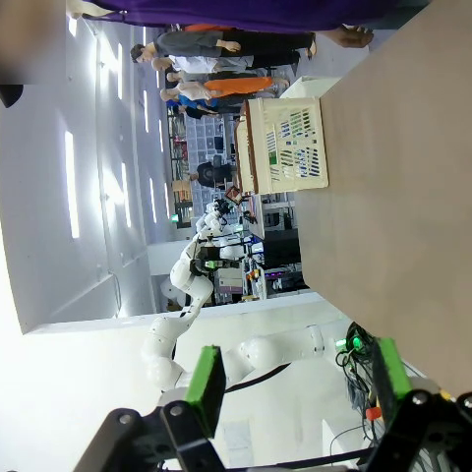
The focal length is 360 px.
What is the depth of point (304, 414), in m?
2.020
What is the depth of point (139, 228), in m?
4.960
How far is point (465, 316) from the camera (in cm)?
42.9
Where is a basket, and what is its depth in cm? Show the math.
Location: (285, 127)
Edges: (281, 100), (291, 191)
Size in pixels = sqrt((291 - 281)^2 + (191 - 100)^2) = 92 px
Physical size ≈ 23.0 cm
Depth = focal length * physical size / size in pixels = 360 * 23.0 / 92 = 90.0 cm
